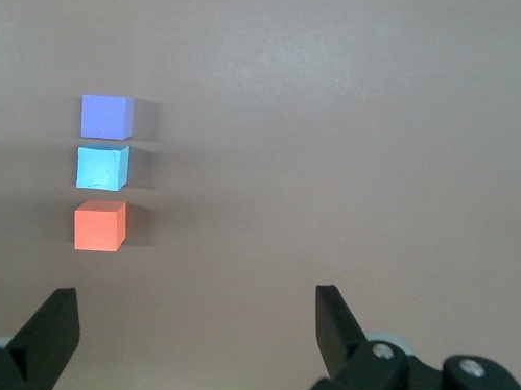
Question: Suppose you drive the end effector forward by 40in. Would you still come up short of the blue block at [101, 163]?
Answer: No.

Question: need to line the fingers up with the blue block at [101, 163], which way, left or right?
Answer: Left.

